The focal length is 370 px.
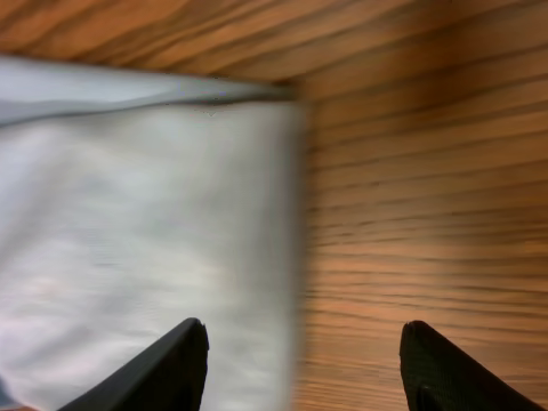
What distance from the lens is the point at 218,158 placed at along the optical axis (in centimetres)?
15.1

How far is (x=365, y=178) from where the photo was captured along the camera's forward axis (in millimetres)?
136

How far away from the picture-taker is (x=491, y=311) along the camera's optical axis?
14.8 centimetres

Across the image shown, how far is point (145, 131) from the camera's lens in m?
0.156

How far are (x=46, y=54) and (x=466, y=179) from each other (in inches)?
6.62

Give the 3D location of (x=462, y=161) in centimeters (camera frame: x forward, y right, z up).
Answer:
(12.3, 6.5, 1.5)

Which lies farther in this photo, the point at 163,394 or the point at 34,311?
the point at 34,311

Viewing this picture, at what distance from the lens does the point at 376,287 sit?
0.524ft

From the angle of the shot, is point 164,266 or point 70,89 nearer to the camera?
point 70,89

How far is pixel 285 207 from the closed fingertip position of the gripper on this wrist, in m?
0.068

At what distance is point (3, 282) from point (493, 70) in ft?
0.930

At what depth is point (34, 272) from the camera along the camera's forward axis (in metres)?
0.226

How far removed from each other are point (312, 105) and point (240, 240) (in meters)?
0.070

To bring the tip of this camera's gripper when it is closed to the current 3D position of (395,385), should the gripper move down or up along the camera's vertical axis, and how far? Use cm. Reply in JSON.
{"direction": "down", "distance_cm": 5.8}

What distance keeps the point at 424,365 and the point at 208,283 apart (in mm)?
130

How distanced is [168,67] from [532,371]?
0.200 m

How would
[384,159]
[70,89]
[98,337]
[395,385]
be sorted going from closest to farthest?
[384,159], [70,89], [395,385], [98,337]

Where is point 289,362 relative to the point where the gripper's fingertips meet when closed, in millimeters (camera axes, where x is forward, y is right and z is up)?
(107, 2, -51)

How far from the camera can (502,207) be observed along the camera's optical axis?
4.95 inches

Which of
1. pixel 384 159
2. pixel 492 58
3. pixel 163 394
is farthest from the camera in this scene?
pixel 384 159

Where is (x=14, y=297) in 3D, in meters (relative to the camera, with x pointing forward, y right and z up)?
(0.246, -0.163, -0.058)

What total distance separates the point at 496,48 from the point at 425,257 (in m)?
0.079

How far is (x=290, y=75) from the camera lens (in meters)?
0.127

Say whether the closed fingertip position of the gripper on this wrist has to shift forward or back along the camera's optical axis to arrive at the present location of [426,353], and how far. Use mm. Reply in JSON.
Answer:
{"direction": "back", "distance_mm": 21}

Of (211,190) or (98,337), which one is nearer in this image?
(211,190)

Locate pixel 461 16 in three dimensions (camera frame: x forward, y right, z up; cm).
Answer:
(10.3, 5.5, 5.5)

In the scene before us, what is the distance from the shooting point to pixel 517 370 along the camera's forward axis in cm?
15.9
